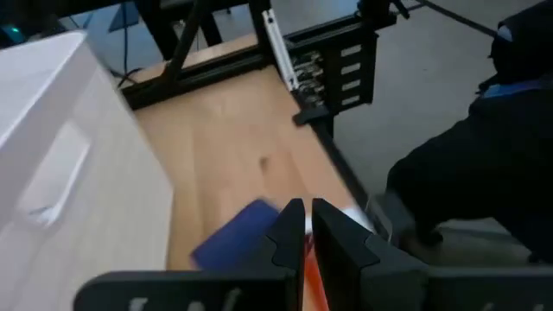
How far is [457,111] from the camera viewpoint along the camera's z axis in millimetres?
1436

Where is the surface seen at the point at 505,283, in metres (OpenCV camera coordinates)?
(0.029, 0.016, 0.035)

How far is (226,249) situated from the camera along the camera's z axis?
283 millimetres

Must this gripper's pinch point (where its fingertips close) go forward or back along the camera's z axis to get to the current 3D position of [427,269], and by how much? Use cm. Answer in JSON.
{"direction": "back", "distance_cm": 7.2}

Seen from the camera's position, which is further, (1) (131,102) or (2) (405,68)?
(2) (405,68)

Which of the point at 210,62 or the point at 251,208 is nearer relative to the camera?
the point at 251,208

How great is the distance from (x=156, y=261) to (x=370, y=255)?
0.283 m

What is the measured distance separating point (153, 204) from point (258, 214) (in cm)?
11.9

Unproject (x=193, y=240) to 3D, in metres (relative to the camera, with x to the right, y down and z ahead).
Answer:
(-0.103, 0.099, 0.334)

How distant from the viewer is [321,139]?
40.5 centimetres

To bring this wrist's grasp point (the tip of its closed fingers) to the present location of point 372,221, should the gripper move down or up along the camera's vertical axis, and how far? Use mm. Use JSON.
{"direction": "down", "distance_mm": 44}

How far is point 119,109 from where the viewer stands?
0.281 m

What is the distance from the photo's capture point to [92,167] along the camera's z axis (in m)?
0.217

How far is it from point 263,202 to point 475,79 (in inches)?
69.76

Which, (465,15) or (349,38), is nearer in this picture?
(349,38)

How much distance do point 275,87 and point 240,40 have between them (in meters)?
0.216

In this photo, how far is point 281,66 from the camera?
504 millimetres

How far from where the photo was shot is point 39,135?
6.67 inches

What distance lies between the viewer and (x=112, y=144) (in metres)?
0.254

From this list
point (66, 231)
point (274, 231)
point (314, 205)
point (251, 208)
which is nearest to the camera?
point (274, 231)

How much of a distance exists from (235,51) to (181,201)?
14.34 inches

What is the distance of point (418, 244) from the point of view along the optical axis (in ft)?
0.796

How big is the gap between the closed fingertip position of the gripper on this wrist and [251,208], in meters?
0.210

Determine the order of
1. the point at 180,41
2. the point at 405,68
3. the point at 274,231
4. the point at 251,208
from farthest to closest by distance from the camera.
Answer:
the point at 405,68 → the point at 180,41 → the point at 251,208 → the point at 274,231

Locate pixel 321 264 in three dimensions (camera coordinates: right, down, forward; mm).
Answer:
(14, 34, 90)

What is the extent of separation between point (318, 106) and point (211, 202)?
0.222 meters

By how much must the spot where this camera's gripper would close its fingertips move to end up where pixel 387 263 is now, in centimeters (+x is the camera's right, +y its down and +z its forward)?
(1.3, 0.3, -5.1)
